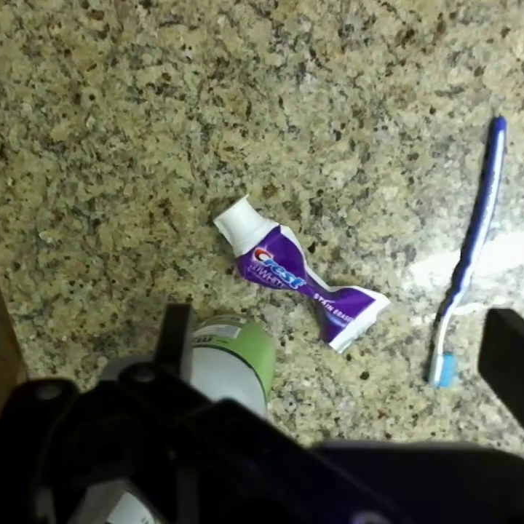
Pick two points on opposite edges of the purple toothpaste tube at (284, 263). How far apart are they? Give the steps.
Actual span ≈ 12.6 cm
Edges: (221, 213), (367, 329)
Apparent span = √((367 − 221)² + (329 − 213)²) = 186 px
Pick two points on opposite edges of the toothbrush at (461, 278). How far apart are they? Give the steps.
Actual span ≈ 18.6 cm
Edges: (436, 386), (500, 116)
Apparent span = √((500 − 436)² + (386 − 116)²) = 277 px
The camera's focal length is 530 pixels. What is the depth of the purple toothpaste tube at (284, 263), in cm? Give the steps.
Distance = focal length × actual span ÷ apparent span = 530 × 12.6 ÷ 186 = 35.9 cm
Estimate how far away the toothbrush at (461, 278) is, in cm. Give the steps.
Distance = focal length × actual span ÷ apparent span = 530 × 18.6 ÷ 277 = 35.6 cm
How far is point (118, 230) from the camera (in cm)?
40.1
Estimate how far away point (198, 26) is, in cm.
37.5
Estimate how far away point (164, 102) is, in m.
0.39
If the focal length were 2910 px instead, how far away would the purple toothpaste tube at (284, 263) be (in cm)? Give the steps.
Distance = focal length × actual span ÷ apparent span = 2910 × 12.6 ÷ 186 = 197.1 cm
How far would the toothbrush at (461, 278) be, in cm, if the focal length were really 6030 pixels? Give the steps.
Distance = focal length × actual span ÷ apparent span = 6030 × 18.6 ÷ 277 = 404.9 cm
